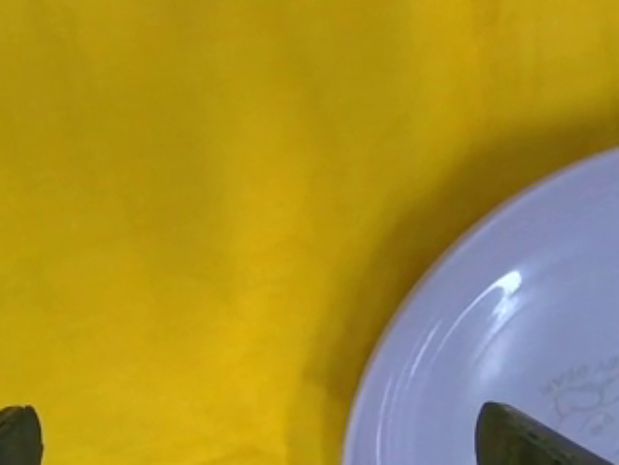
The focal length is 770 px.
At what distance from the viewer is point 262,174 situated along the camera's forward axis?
0.220 meters

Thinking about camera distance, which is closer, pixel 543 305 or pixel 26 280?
pixel 26 280

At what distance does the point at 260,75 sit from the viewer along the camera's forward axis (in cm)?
21.2

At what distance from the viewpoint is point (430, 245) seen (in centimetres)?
23.6

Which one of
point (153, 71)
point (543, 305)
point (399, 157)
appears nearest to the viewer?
point (153, 71)

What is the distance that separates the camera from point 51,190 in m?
0.208

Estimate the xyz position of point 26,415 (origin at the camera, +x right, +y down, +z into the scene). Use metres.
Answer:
(-0.053, 0.034, 0.137)

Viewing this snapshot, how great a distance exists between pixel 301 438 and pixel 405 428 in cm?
3.4

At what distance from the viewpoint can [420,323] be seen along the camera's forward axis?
0.226m

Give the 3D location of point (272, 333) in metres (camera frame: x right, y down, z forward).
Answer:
(-0.012, 0.031, 0.233)

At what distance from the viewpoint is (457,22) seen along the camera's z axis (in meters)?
0.220

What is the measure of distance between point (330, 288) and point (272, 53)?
0.230 feet

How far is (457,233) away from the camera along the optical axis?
0.778ft

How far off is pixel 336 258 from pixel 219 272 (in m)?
0.035

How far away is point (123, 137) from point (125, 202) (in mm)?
18

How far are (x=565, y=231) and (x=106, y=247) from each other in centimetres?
13.6

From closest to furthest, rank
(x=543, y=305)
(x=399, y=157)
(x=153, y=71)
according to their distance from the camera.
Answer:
(x=153, y=71)
(x=399, y=157)
(x=543, y=305)

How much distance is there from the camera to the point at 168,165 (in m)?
0.213

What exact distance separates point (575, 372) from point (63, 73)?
0.608ft

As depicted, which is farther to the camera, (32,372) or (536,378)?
(536,378)

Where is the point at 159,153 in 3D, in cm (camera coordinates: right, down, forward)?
(-4.2, -2.1, 21.2)

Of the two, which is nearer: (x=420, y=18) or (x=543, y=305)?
(x=420, y=18)

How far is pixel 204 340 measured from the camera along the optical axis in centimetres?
22.9
